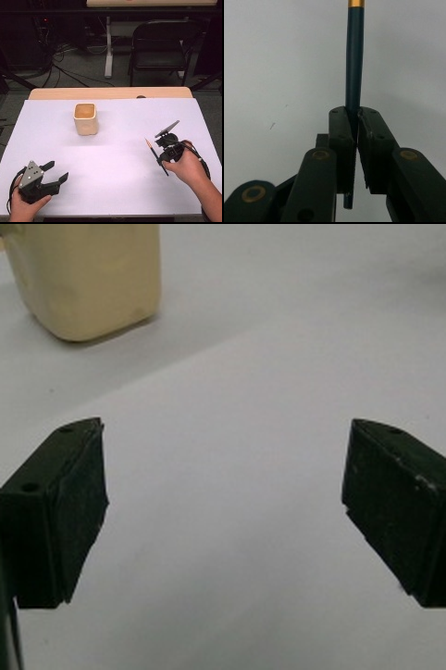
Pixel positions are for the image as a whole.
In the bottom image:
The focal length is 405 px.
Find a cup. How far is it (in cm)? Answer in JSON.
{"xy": [84, 275], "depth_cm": 23.2}
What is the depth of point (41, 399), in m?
0.229
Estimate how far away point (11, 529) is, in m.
0.073
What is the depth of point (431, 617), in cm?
14.7
